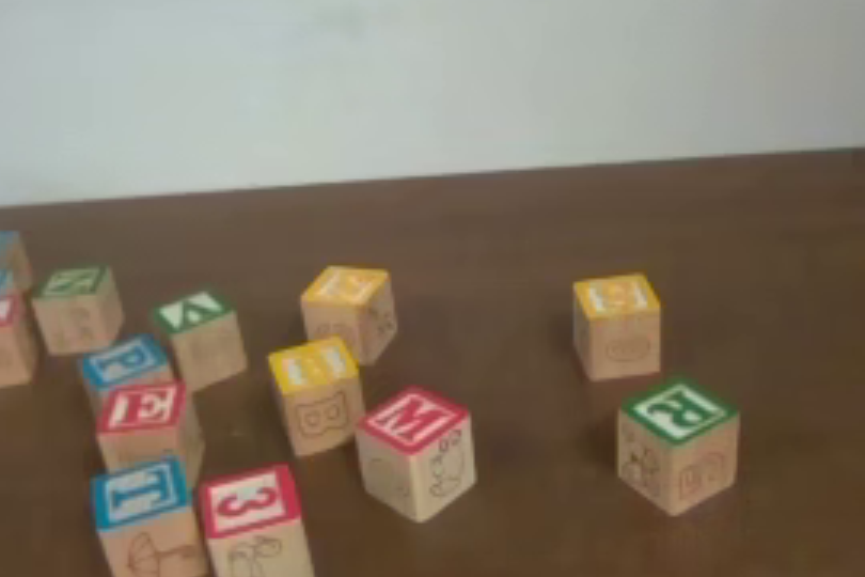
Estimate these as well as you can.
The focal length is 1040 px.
grip width for the wooden cube near (418,459) ... 5cm
Euclidean distance the wooden cube near (418,459) to the block near (680,424) ... 9cm
the block near (680,424) width across ... 4cm
camera-to-wooden cube near (418,459) distance ... 35cm
